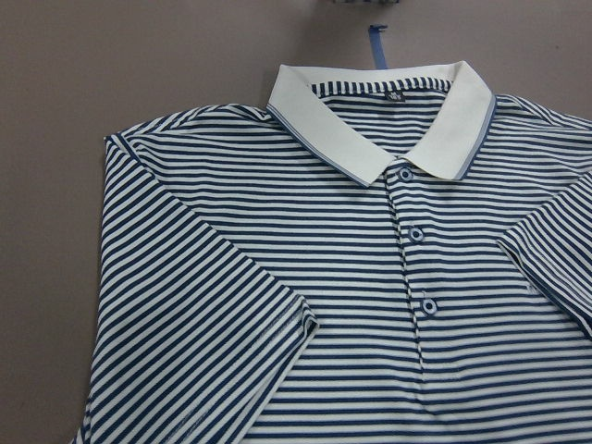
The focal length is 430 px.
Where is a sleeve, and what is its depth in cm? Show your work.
Position in the image: (202, 333)
Edge pixels: (100, 289), (311, 313)
Size in the image = sqrt((311 - 100)^2 + (313 - 289)^2) = 212 px
Real size: about 13.2 cm
Distance from the camera = focal length * real size / size in the image = 430 * 13.2 / 212 = 26.8 cm
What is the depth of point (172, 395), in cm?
24.6
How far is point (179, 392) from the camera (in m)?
0.247
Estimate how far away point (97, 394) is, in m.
0.241
